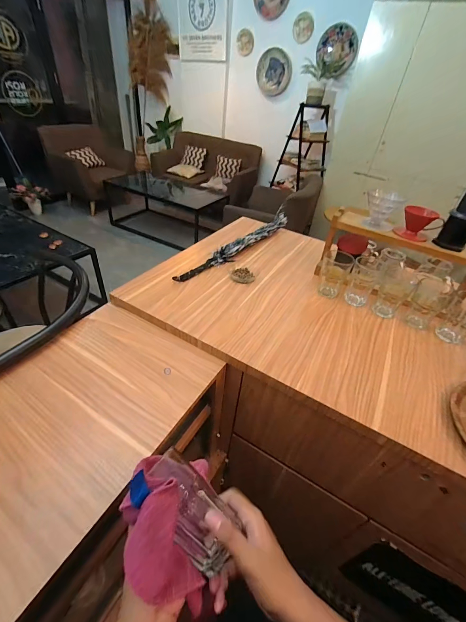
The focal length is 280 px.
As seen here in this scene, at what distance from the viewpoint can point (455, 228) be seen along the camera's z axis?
2.488 ft

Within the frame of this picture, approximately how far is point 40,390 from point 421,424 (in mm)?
775

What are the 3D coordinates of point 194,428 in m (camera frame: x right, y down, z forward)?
(-0.098, 0.296, 0.705)

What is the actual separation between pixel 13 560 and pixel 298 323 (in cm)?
68.9

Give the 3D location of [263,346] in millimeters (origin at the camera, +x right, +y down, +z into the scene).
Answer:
(76, 88, 693)

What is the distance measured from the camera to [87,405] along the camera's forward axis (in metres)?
0.563

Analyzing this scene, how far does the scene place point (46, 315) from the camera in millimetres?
1014

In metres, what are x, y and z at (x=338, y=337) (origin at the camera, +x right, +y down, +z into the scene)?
(0.282, 0.070, 0.742)

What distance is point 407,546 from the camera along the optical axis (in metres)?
0.699

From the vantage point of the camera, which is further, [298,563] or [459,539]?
[298,563]

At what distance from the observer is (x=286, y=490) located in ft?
3.775

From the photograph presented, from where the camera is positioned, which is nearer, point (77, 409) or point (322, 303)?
point (77, 409)

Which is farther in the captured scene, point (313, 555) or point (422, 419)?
point (313, 555)

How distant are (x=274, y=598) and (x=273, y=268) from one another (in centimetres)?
82.5

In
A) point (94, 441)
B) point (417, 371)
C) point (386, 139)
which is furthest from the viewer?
point (386, 139)

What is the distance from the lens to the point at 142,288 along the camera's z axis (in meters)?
0.840

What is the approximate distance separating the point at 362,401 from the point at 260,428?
0.967 feet

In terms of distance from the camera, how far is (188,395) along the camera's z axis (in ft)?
1.960

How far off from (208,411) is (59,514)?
0.376 metres

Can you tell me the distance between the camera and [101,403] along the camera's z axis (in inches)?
22.43

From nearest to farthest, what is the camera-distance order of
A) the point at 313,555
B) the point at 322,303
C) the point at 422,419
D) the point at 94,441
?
the point at 94,441
the point at 422,419
the point at 322,303
the point at 313,555

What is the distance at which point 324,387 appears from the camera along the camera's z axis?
24.21 inches

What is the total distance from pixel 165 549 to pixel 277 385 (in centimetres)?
37.6
